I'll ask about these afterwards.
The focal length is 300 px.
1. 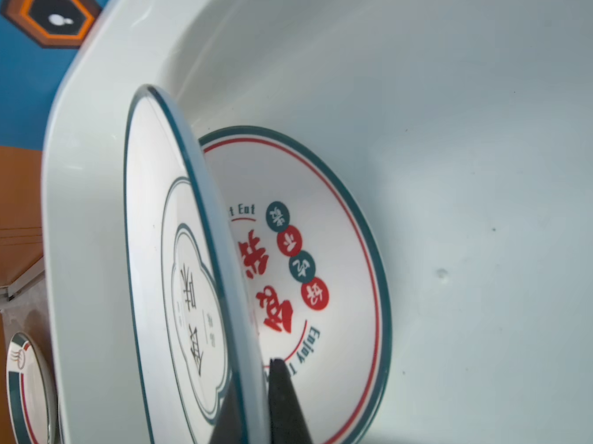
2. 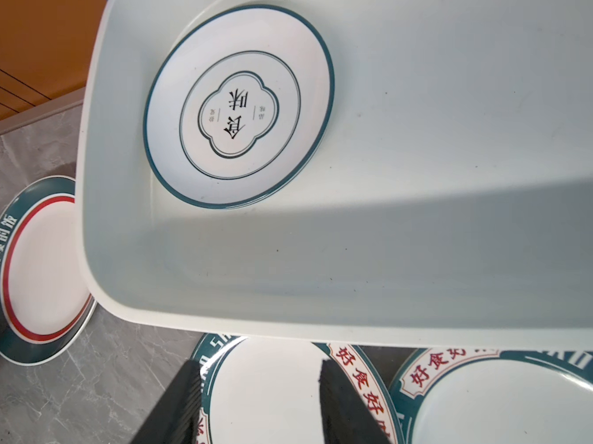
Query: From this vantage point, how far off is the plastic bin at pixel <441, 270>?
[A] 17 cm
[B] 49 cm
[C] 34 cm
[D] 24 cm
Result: [D] 24 cm
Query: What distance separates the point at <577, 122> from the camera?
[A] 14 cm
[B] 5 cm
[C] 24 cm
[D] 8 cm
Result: [C] 24 cm
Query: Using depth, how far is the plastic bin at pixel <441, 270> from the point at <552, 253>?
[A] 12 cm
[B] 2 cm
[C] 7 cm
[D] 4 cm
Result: [C] 7 cm
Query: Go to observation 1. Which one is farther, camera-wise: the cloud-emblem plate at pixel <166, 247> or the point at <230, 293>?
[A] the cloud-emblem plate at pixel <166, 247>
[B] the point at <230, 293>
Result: [A] the cloud-emblem plate at pixel <166, 247>
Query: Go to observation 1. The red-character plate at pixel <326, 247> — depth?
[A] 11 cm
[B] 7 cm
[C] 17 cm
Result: [C] 17 cm
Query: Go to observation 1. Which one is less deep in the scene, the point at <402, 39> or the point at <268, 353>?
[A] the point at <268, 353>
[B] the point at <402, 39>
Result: [B] the point at <402, 39>
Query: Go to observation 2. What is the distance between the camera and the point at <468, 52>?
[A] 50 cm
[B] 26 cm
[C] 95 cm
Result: [B] 26 cm
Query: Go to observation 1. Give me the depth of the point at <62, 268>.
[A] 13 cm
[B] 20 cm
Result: [B] 20 cm
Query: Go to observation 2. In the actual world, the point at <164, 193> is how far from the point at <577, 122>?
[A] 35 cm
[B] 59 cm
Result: [A] 35 cm
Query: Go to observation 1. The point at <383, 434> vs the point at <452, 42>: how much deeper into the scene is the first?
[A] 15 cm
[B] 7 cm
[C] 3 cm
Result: [C] 3 cm
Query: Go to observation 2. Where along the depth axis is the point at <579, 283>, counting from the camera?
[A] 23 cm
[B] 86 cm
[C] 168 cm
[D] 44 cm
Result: [A] 23 cm
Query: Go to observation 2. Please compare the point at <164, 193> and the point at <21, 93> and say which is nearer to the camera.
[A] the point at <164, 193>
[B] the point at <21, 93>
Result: [A] the point at <164, 193>
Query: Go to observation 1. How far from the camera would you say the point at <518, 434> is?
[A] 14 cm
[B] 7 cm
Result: [A] 14 cm
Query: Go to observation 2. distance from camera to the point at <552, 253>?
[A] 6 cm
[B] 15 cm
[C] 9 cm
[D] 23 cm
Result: [D] 23 cm
